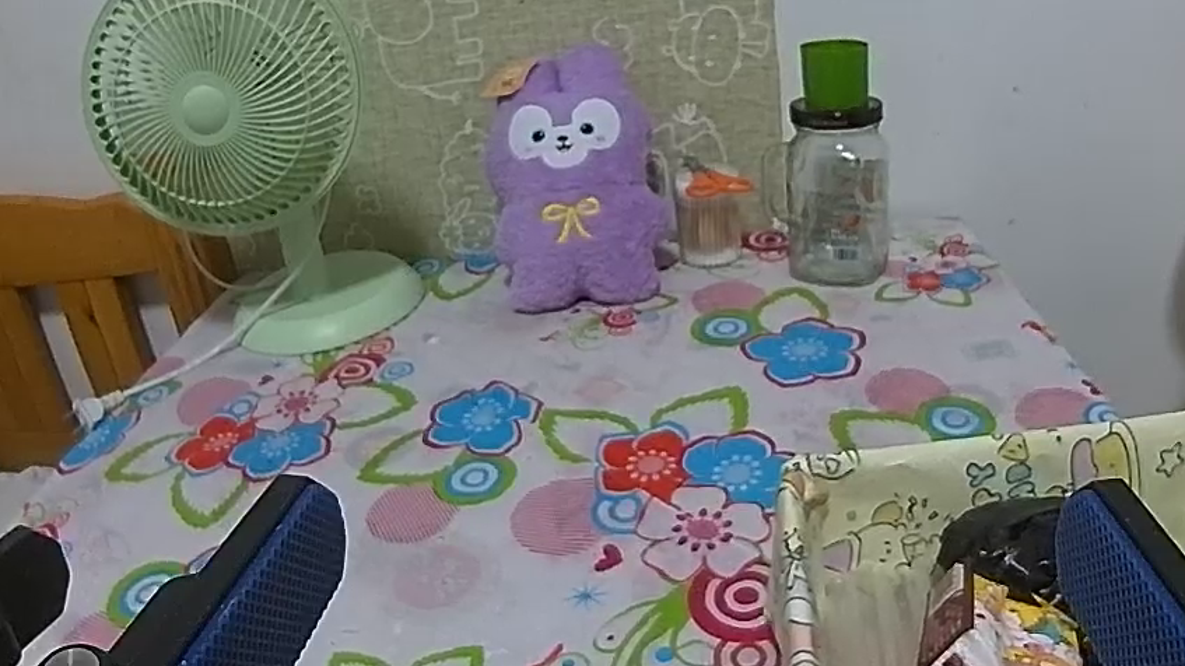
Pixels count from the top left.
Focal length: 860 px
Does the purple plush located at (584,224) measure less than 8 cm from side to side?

no

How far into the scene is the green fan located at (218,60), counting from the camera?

about 51.2 cm

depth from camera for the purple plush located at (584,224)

about 66.1 cm

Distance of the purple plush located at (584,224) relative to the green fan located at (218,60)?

about 30.1 cm

